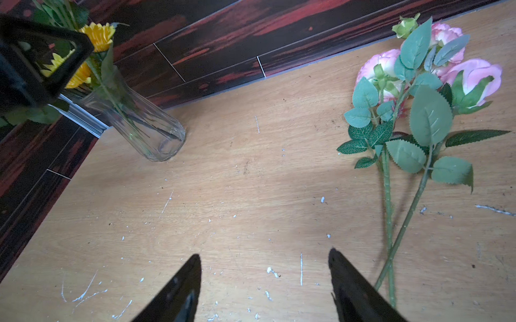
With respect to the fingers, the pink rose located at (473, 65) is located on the right.
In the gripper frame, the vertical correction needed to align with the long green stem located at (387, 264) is 9 centimeters down.
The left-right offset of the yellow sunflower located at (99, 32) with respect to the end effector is 25 centimeters to the left.
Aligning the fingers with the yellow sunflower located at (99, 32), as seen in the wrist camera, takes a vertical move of 13 centimeters up.
